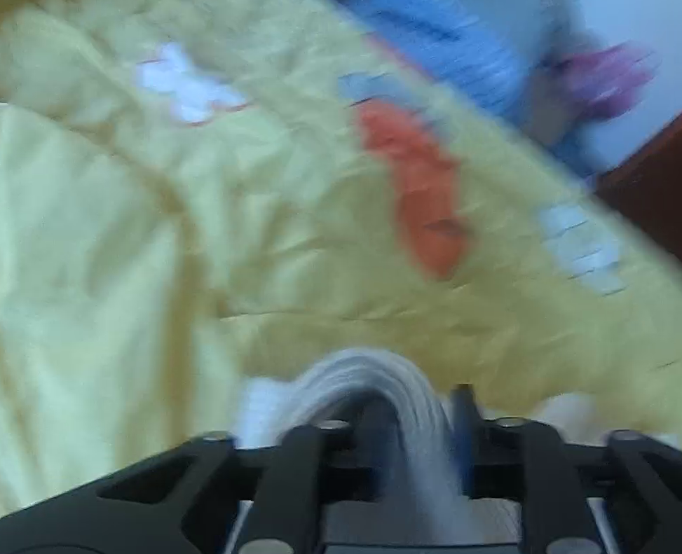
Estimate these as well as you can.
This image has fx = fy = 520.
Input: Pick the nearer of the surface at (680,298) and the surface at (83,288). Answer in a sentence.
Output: The nearer one is the surface at (83,288).
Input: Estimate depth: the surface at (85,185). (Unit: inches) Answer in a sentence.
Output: The surface at (85,185) sits about 7.0 in away.
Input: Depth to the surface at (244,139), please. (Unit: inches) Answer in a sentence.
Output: That's 9.5 in.
